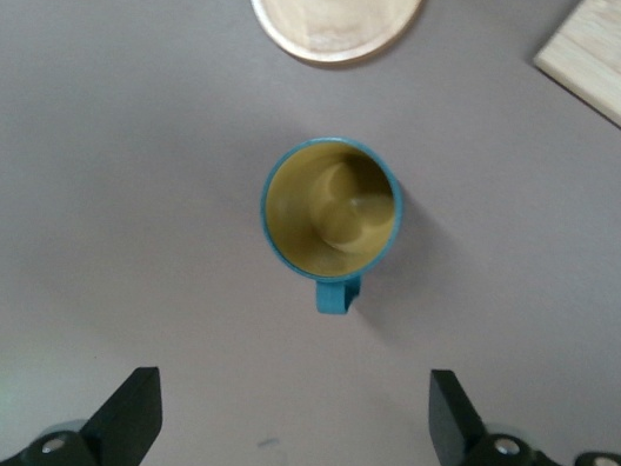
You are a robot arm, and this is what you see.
Between the spot at column 77, row 284 and the short handle at column 338, row 294, what's the distance (millimetres)? Tell me briefly.
About 275 mm, straight-line.
Tell me the depth offset from the short handle at column 338, row 294 to the spot at column 502, row 186. I need it in millimetres. Tell me briefly.
51 mm farther.
Who's farther from the camera here, the spot at column 448, row 21 or the spot at column 77, row 284? Tell me briefly.
Farther: the spot at column 77, row 284
Distance of the spot at column 242, row 454 from the lens (millimetres)? Tell me briefly.
Its depth is about 390 mm.
Straight-line distance, the spot at column 372, row 67 to the spot at column 448, row 21 (millimetres)? Tell me briefly.
I'd say 64 mm.
Find the depth of the spot at column 460, row 185. I need it in millimetres. Tell me briefly.
Roughly 333 mm.
how far away is the spot at column 372, row 67 from the camera in this shot
I need it in millimetres. Tell me briefly.
Depth: 344 mm.
Checking: how far is the spot at column 197, row 195 from my camera right now (millimetres)? Tell me briefly.
388 mm or so.
